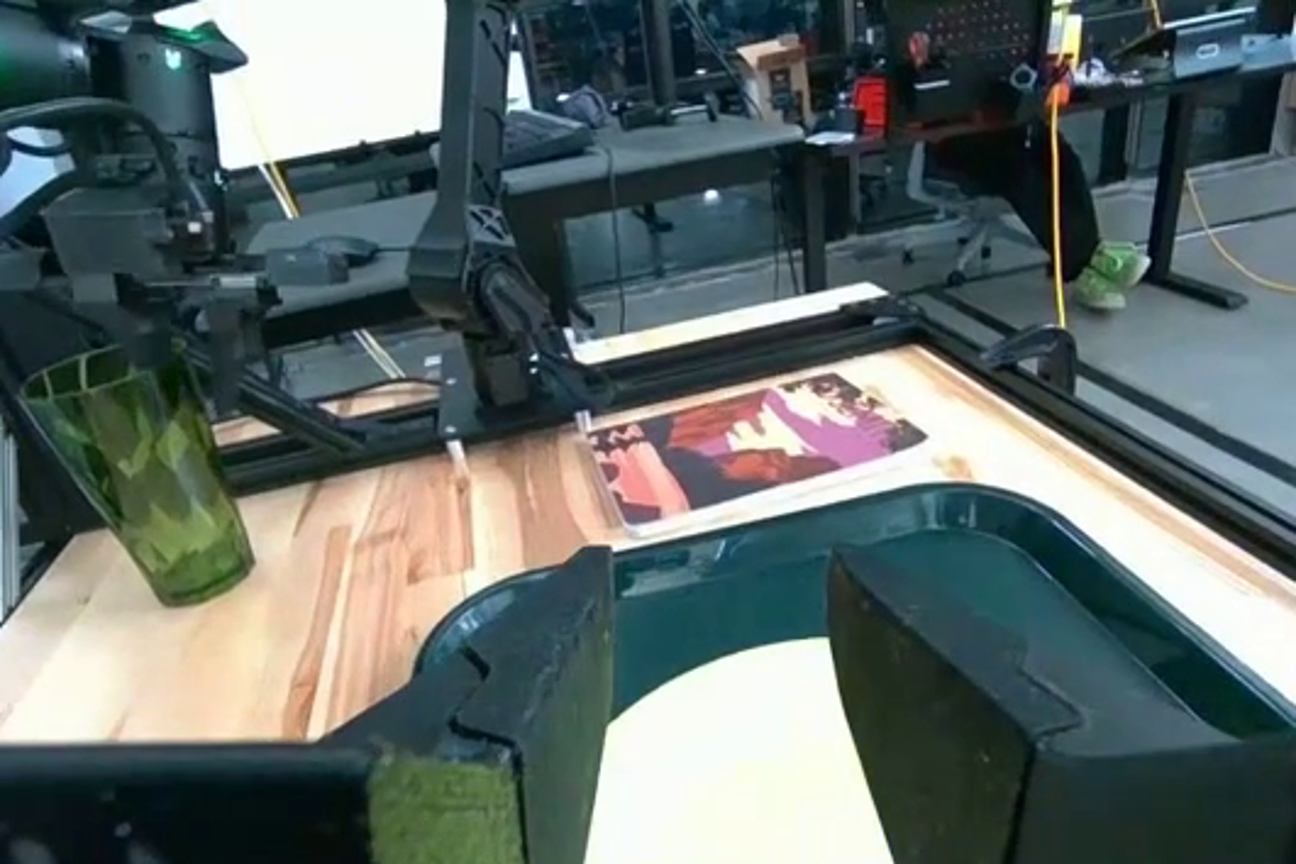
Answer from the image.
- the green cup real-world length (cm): 16
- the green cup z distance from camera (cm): 45
